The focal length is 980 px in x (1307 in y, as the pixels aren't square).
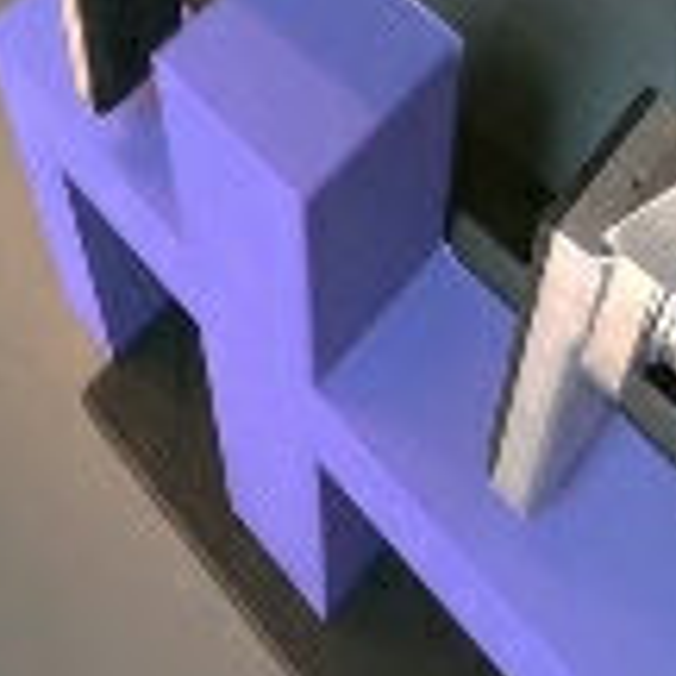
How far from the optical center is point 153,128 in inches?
6.96

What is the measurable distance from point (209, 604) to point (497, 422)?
5.78 inches

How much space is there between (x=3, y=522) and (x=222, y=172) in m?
0.21

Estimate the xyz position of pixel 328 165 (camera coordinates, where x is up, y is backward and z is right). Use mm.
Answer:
(16, -126, -1)

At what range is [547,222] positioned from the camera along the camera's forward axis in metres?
0.12

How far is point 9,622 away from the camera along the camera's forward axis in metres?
0.32

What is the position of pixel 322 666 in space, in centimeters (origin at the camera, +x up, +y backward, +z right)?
(-5.2, -20.2, -0.3)

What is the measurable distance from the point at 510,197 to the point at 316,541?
2.36 inches

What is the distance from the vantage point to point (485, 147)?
0.20 metres

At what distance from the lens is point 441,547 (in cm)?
14.3

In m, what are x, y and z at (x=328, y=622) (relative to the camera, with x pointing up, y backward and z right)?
(-0.046, -0.206, -0.002)

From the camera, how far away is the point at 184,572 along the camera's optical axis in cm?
26.9

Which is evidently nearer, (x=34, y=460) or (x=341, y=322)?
(x=341, y=322)

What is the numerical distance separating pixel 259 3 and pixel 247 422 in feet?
0.21

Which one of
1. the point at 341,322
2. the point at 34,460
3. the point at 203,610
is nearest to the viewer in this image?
the point at 341,322

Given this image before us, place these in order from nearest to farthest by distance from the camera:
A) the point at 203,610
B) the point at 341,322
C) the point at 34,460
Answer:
the point at 341,322
the point at 203,610
the point at 34,460

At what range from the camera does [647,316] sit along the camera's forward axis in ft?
0.37

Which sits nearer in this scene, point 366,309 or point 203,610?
point 366,309

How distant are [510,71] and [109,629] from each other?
6.68 inches

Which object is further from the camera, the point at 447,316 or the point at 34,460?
the point at 34,460

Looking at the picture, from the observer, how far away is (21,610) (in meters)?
0.31

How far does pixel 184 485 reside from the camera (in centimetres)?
22.1

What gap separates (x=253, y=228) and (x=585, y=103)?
0.09 metres
